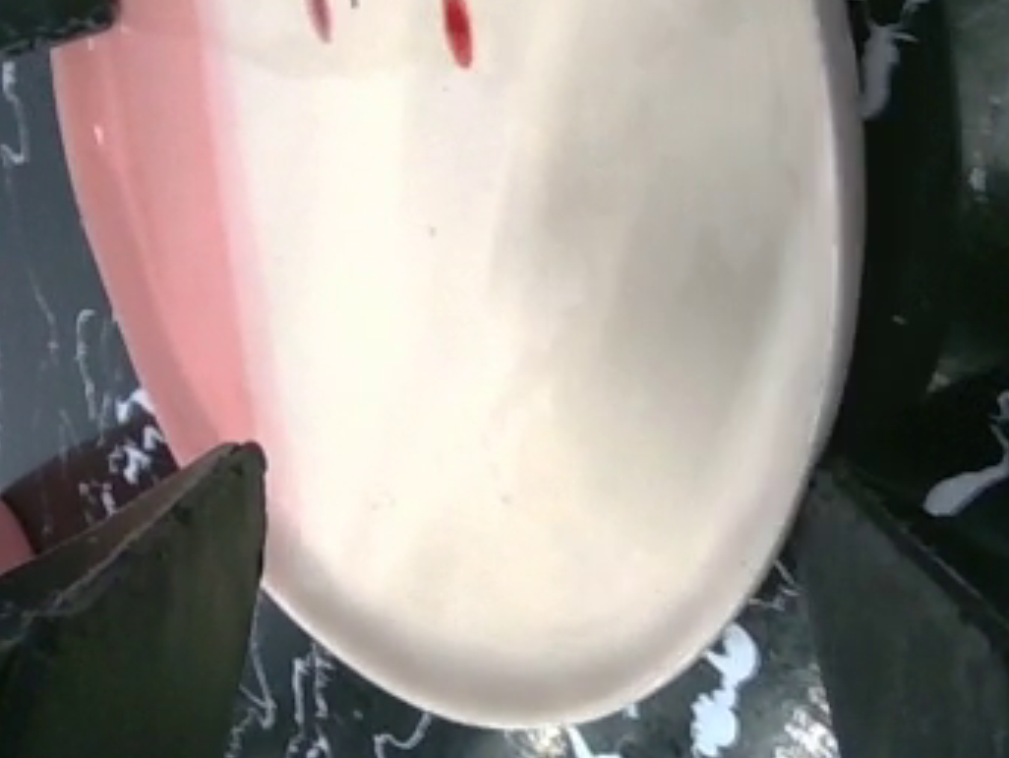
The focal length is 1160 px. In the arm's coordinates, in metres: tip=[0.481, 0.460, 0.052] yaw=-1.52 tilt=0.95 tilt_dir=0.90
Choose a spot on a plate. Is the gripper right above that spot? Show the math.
Plate: at (461, 119)
Spot straight below the gripper: (652, 419)
Error right in the image: about -0.039 m
Error up in the image: about 0.040 m
Image right, in the arm's axes = (cos(yaw), sin(yaw)) = (cos(-1.52), sin(-1.52)) = (0.051, -0.999)
Image up, in the arm's axes = (-sin(yaw), cos(yaw)) = (0.999, 0.051)
Move = error right * image right + error up * image up = -0.039 * (0.051, -0.999) + 0.040 * (0.999, 0.051) = (0.038, 0.041) m
Target = tip + move = (0.481, 0.460) + (0.038, 0.041) = (0.519, 0.501) m
Distance to move = sqrt(0.038^2 + 0.041^2) = 0.056 m
Lined up (within 0.02 m)? 0.056 >= 0.02, so no
